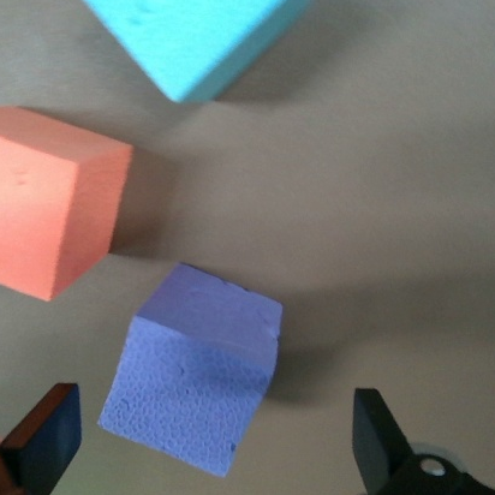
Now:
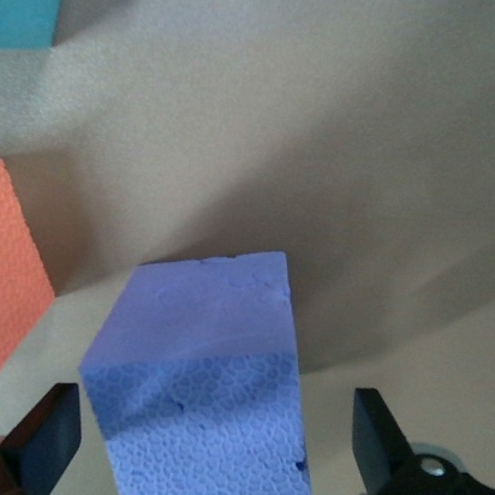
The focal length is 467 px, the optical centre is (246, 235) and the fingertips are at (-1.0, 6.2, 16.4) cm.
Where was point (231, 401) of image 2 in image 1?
[216, 384]
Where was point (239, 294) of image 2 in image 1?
[246, 319]
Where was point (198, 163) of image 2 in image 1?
[257, 219]
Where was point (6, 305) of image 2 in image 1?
[88, 246]
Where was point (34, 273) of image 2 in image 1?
[107, 230]
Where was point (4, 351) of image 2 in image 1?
[73, 276]
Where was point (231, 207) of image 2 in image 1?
[264, 258]
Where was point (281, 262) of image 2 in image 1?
[278, 311]
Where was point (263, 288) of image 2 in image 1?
[262, 322]
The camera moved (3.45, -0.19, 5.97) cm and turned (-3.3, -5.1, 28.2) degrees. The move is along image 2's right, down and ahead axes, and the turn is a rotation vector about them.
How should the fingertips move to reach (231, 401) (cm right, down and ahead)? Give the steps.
In image 1: (216, 384)
Lens distortion: small
Without the rotation = (216, 384) rotated by (3.3, 5.1, -28.2) degrees = (323, 343)
Parallax in x = 323 - 231 = 92 px
Pixels from centre = 323 - 246 = 77 px
Depth = (focal length · move right - pixels from centre · move ahead) / parallax = (467 · 3.45 - 77 · 5.97) / 92 = (1611.15 - 459.69) / 92 = 1151.46 / 92 = 12.5 cm
Right of the camera = (x - centre x) · depth / focal length = (231 - 246) · 12.5 / 467 = -0.4 cm
Down from the camera = (y - centre y) · depth / focal length = (401 - 235) · 12.5 / 467 = 4.4 cm
From the fingertips = (right, down, depth) - fingertips = (-0.4, 4.4, 12.5) - (-1.0, 6.2, 16.4) = (0.6, -1.8, -3.9) cm
Is that point where the fingertips would close? no
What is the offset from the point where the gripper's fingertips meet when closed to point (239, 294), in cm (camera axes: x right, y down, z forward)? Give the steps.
In image 1: (246, 319)
Lens distortion: small
Without the rotation = (246, 319) rotated by (3.3, 5.1, -28.2) degrees = (319, 273)
Parallax in x = 319 - 239 = 80 px
Pixels from centre = 319 - 246 = 73 px
Depth = (focal length · move right - pixels from centre · move ahead) / parallax = (467 · 3.45 - 73 · 5.97) / 80 = (1611.15 - 435.81) / 80 = 1175.34 / 80 = 14.7 cm
Right of the camera = (x - centre x) · depth / focal length = (239 - 246) · 14.7 / 467 = -0.2 cm
Down from the camera = (y - centre y) · depth / focal length = (294 - 235) · 14.7 / 467 = 1.9 cm
From the fingertips = (right, down, depth) - fingertips = (-0.2, 1.9, 14.7) - (-1.0, 6.2, 16.4) = (0.8, -4.3, -1.7) cm
Is that point where the fingertips would close? no
